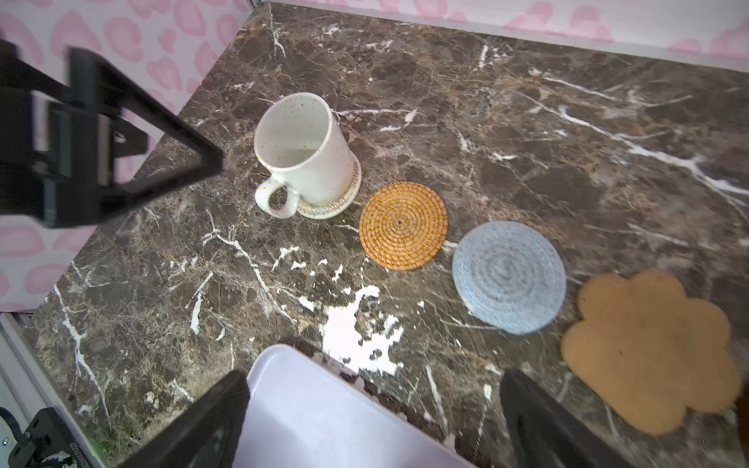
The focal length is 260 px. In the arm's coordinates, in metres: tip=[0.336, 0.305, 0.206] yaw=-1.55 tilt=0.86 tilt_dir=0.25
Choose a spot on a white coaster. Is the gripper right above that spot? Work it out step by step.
White coaster: pixel (348, 194)
Spot straight below the gripper: (417, 354)
Offset right in the image ~ -0.075 m
Offset up in the image ~ 0.180 m
Image right, in the arm's axes = (cos(yaw), sin(yaw)) = (cos(-1.55), sin(-1.55)) = (0.021, -1.000)
Image up, in the arm's axes = (-sin(yaw), cos(yaw)) = (1.000, 0.021)
Move = offset right * image right + offset up * image up = -0.075 * (0.021, -1.000) + 0.180 * (1.000, 0.021) = (0.178, 0.079) m
Target = tip + move = (0.336, 0.305) + (0.178, 0.079) = (0.514, 0.384) m
Length of the move = sqrt(0.178**2 + 0.079**2) = 0.195 m
Lined up (within 0.02 m)? 0.195 >= 0.02, so no
